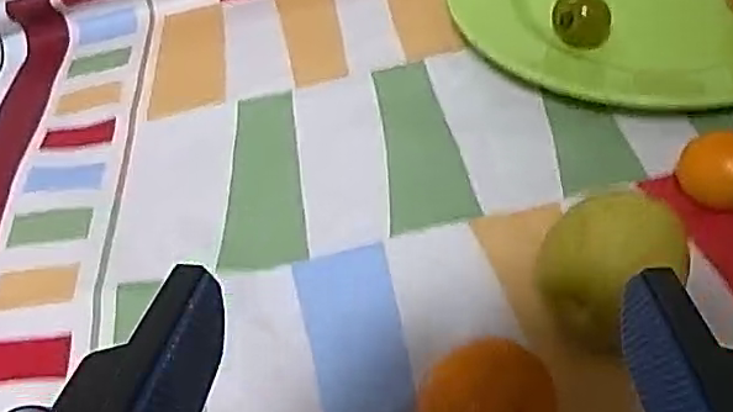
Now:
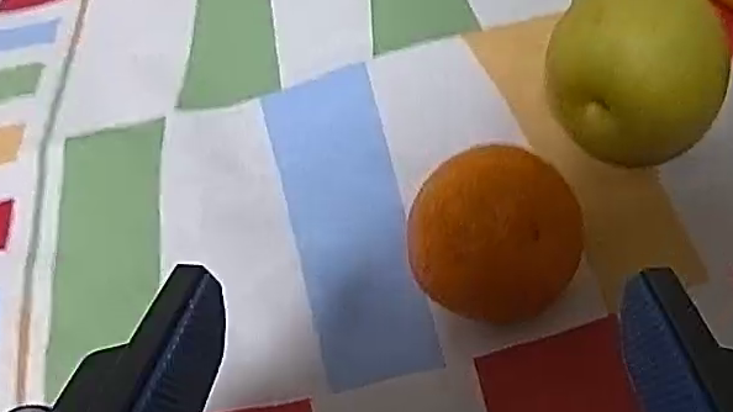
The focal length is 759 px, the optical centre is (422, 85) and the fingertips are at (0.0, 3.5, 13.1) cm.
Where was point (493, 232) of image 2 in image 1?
[485, 410]
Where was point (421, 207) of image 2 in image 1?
[429, 388]
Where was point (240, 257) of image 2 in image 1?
[274, 406]
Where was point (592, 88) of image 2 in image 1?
[573, 289]
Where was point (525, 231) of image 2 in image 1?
[510, 410]
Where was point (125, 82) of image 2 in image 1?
[168, 236]
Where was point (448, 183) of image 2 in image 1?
[451, 370]
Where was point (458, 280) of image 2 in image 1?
out of view
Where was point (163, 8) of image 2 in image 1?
[201, 166]
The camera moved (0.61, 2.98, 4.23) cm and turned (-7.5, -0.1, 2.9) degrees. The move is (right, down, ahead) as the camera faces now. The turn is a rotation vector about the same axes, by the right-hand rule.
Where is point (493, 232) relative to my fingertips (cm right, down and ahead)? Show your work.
Same point in image 1: (485, 410)
Lens distortion: too large to triangulate
Depth by eye ≈ 15.5 cm
Right of the camera = (x − centre x) × depth ÷ focal length = (493 − 422) × 15.5 ÷ 759 = 1.4 cm
Down from the camera = (y − centre y) × depth ÷ focal length = (232 − 85) × 15.5 ÷ 759 = 3.0 cm
Offset = (right, down, depth) − fingertips = (1.4, 3.0, 15.5) − (0.0, 3.5, 13.1) = (1.4, -0.5, 2.4) cm
Between the fingers? no
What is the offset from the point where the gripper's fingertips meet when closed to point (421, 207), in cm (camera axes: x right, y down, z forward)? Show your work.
Same point in image 1: (429, 388)
Lens distortion: too large to triangulate
Depth by eye ≈ 16.4 cm
Right of the camera = (x − centre x) × depth ÷ focal length = (421 − 422) × 16.4 ÷ 759 = 0.0 cm
Down from the camera = (y − centre y) × depth ÷ focal length = (207 − 85) × 16.4 ÷ 759 = 2.6 cm
Offset = (right, down, depth) − fingertips = (0.0, 2.6, 16.4) − (0.0, 3.5, 13.1) = (0.0, -0.9, 3.3) cm
Between the fingers? no
